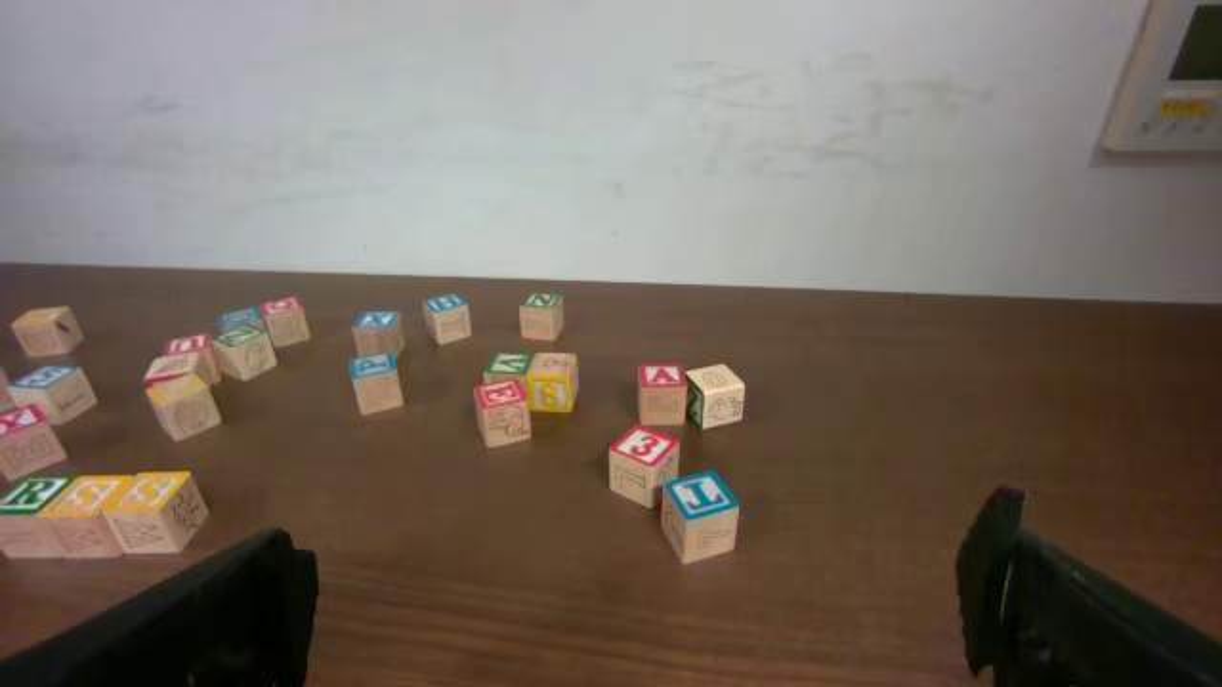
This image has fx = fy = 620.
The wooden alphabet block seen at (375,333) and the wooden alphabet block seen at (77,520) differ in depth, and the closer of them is the wooden alphabet block seen at (77,520).
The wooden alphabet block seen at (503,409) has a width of 3.1 centimeters.
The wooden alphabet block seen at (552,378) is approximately 3.4 centimeters in width.
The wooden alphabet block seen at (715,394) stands 3.1 centimeters high.
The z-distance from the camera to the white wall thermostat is 49.1 centimeters.
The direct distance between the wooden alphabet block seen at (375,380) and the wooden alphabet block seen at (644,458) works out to 20.2 centimeters.
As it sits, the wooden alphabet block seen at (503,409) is 3.2 centimeters tall.
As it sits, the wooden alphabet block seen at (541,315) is 3.1 centimeters tall.
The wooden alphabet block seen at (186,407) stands 3.1 centimeters high.
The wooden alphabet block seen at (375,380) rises 3.1 centimeters from the table.
